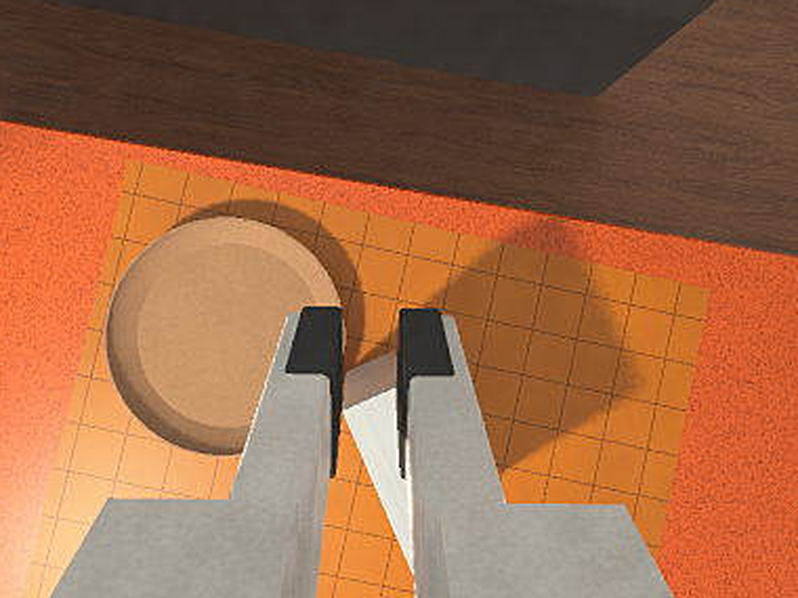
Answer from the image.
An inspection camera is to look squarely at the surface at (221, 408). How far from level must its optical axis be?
90°
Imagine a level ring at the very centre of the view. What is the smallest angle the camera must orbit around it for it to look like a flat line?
86°
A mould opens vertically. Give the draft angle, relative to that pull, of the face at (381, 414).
90°
